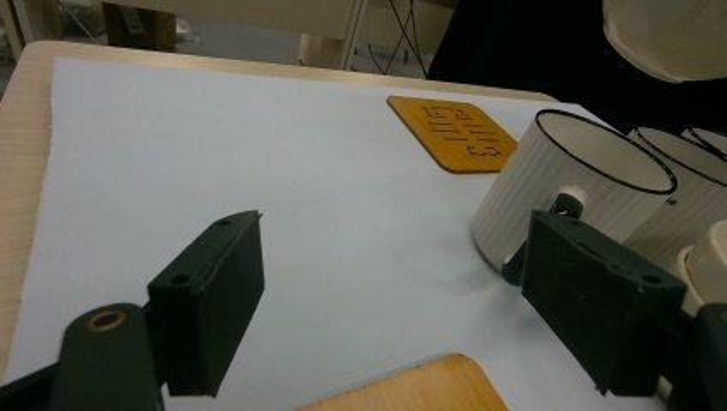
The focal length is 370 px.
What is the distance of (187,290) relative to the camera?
0.208ft

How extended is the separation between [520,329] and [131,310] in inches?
8.61

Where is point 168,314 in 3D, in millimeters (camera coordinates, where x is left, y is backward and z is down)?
(34, -65, 19)

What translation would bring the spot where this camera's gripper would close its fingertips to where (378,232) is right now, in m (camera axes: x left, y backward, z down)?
(-0.001, -0.142, 0.011)

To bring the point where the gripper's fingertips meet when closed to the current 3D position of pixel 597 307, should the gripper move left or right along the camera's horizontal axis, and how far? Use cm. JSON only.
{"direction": "right", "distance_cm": 3.8}

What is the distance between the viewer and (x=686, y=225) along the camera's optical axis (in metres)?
0.253

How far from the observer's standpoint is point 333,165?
30.2 centimetres

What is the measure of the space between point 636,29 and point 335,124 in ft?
0.766

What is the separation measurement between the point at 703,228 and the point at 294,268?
276 millimetres

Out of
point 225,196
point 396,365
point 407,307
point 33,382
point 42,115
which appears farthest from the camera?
point 42,115

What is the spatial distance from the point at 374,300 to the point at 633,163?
0.639 feet

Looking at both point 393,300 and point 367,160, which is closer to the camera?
point 393,300

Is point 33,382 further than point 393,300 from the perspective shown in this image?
No

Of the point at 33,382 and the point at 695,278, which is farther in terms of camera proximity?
the point at 695,278

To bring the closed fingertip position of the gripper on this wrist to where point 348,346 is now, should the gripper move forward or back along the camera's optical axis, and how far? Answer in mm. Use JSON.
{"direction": "forward", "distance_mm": 73}

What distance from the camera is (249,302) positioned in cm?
8.9

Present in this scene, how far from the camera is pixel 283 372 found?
16.8 cm

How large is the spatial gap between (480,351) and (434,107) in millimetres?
313

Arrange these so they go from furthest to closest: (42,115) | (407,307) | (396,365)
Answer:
(42,115) → (407,307) → (396,365)

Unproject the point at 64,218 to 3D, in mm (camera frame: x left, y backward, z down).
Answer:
(159, -197, 7)

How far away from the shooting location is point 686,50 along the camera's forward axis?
20.9cm

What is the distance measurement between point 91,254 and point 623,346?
0.218 metres

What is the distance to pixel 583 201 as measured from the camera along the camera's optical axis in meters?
0.197

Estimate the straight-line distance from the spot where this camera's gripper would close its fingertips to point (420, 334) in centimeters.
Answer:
11.2

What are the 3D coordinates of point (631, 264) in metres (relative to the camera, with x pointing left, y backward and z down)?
(-0.052, -0.071, 0.011)

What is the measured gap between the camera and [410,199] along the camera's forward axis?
0.295m

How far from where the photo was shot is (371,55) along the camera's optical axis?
95.65 inches
